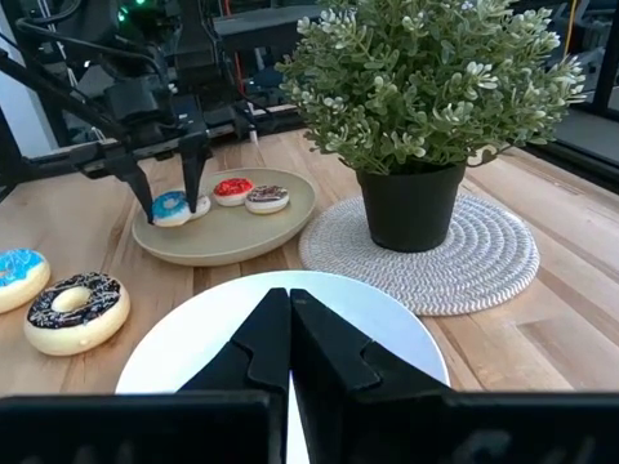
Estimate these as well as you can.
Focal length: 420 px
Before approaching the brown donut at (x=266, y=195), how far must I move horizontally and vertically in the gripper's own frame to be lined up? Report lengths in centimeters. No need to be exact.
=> right 1 cm, then down 7 cm
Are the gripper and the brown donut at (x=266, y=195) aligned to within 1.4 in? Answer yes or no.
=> no
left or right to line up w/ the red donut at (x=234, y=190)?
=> left
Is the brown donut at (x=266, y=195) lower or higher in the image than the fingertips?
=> higher
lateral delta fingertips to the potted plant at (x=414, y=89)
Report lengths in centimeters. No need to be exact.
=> right 9 cm
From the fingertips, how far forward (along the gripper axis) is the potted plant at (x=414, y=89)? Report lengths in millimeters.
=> about 177 mm
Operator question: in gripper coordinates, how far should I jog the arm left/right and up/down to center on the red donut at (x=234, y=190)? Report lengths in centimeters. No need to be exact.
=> left 3 cm, then down 7 cm
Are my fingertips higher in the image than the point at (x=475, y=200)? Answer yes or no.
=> no
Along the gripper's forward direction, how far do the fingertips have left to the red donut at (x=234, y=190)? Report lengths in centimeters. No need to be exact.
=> about 39 cm
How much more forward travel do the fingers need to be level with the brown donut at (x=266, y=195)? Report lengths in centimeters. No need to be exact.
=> about 37 cm
